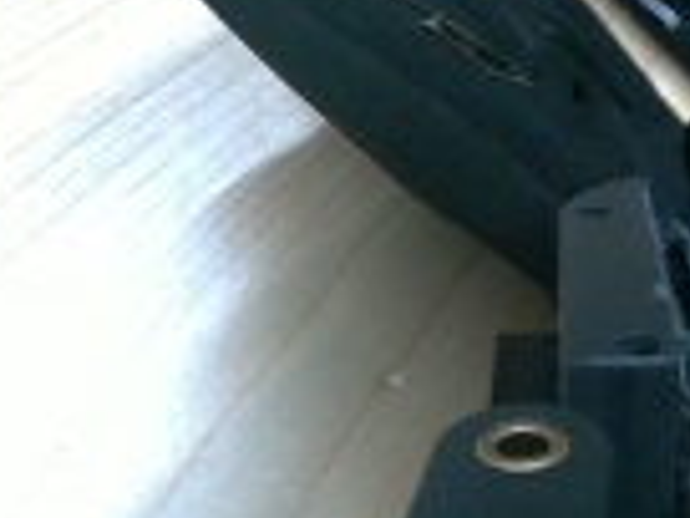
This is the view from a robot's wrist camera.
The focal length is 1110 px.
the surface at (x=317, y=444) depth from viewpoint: 16 centimetres
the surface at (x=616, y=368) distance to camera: 8 centimetres
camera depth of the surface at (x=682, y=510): 8 centimetres
